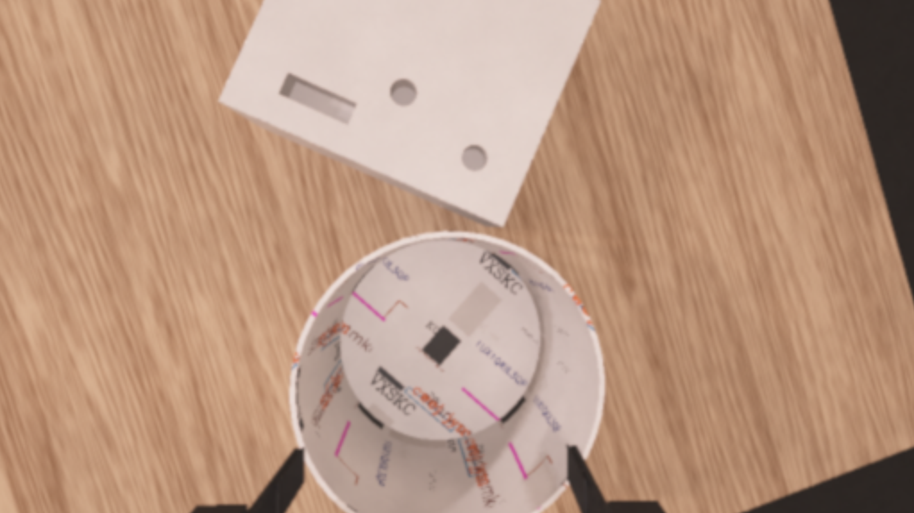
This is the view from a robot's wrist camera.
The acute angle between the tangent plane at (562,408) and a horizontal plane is 87 degrees.
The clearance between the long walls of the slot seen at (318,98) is 11mm.
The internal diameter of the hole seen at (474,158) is 12mm.
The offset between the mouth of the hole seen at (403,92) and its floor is 13mm.
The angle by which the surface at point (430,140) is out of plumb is 90 degrees.
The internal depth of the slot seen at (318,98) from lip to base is 14mm.
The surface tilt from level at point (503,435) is 85 degrees.
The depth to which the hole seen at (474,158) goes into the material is 12mm.
